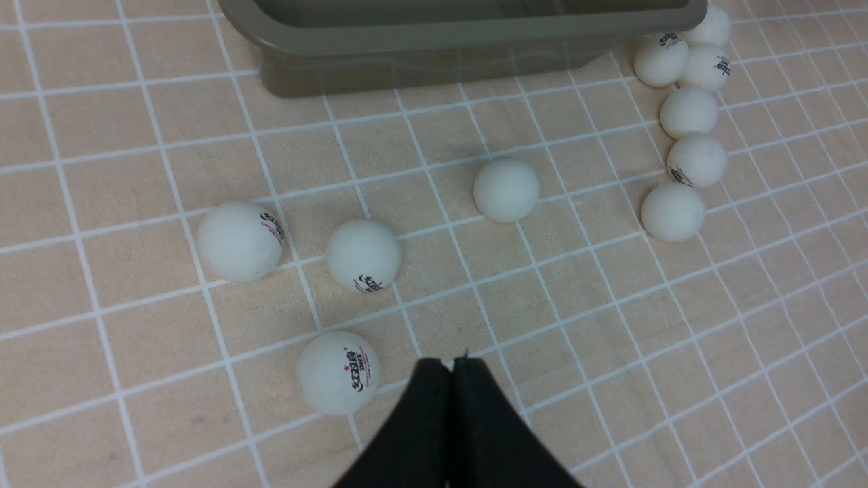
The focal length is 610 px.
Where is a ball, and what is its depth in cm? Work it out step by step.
Pixel: (239, 236)
Edge pixels: (196, 241), (283, 241)
Apparent size = 283 - 196 = 87 px
Actual size: about 4.0 cm
Distance = focal length * actual size / apparent size = 610 * 4.0 / 87 = 28.0 cm
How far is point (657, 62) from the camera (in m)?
0.48
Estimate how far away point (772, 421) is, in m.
0.43
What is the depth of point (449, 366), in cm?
34.2
